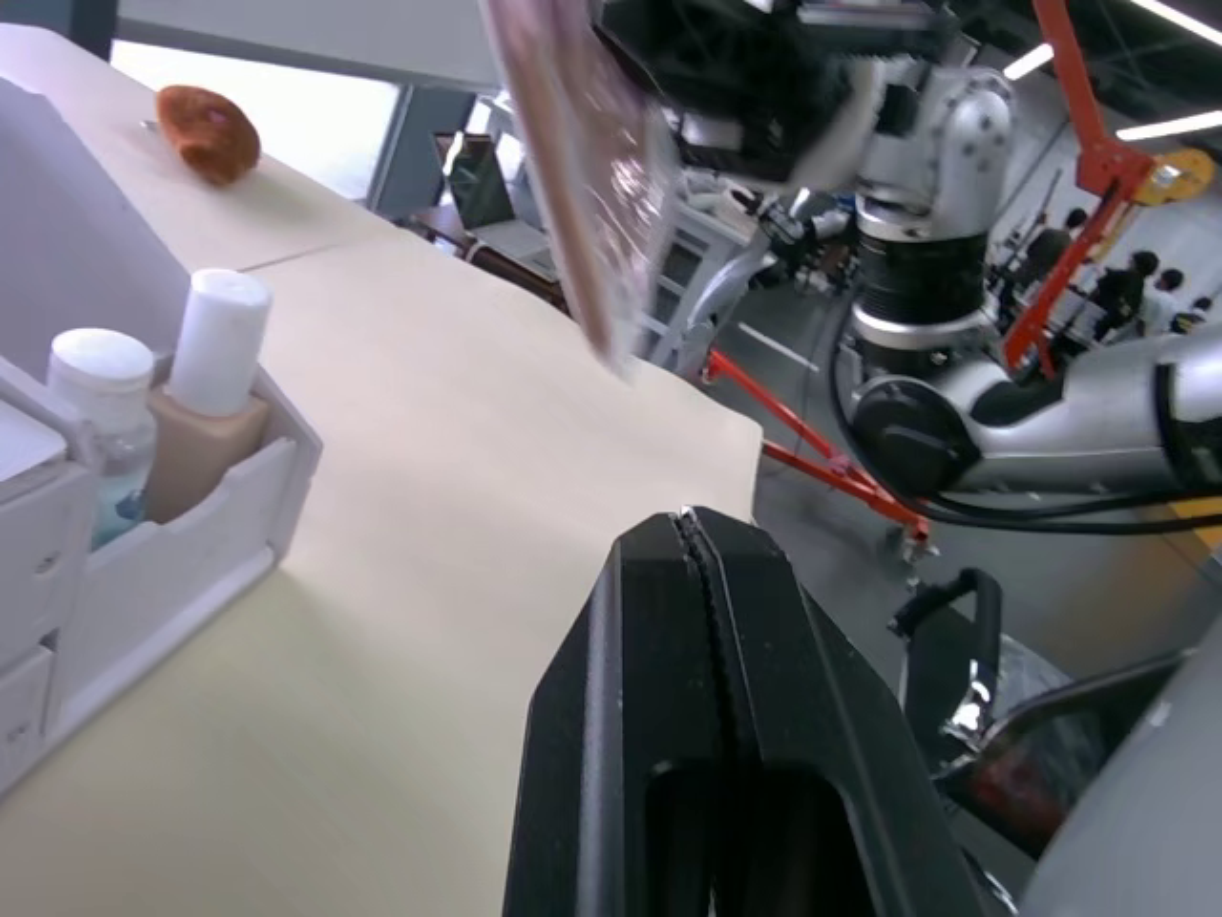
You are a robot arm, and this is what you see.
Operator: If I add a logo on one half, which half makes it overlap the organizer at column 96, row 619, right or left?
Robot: left
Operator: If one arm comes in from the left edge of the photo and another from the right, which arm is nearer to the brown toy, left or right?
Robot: left
